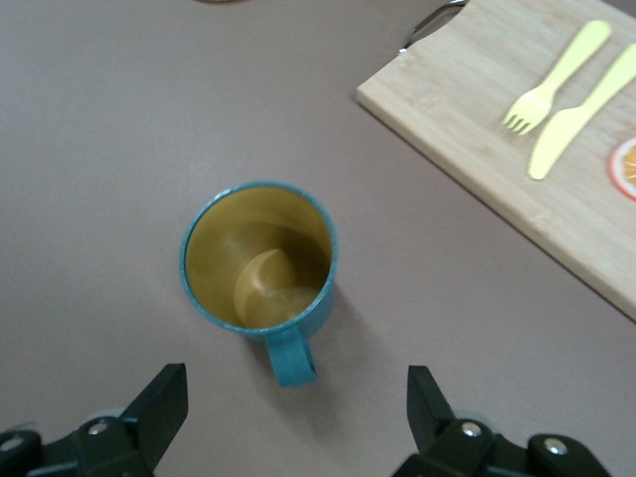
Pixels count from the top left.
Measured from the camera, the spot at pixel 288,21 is 39.5 cm away.
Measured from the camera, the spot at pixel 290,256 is 29.8 cm away.
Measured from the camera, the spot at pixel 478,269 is 29.0 cm away.
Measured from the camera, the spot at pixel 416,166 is 32.5 cm away.
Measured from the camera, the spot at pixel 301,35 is 38.7 cm away.
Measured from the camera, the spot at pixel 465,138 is 31.4 cm away.
